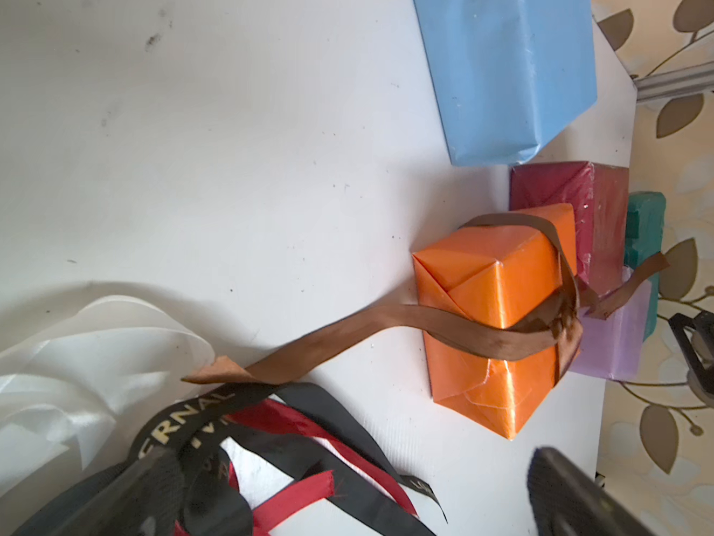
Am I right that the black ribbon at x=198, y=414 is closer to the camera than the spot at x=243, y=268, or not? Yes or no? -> yes
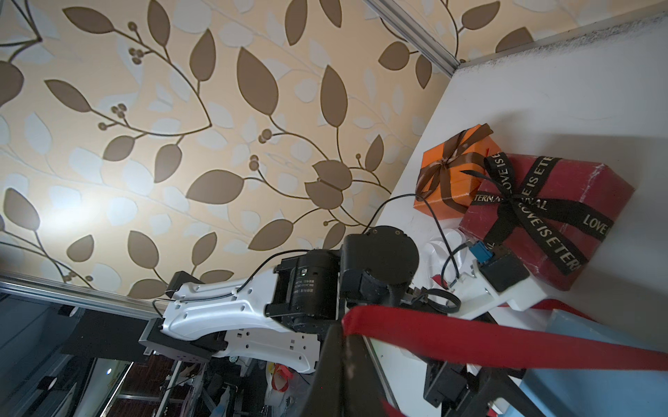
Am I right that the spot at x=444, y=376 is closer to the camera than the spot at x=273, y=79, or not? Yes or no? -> yes
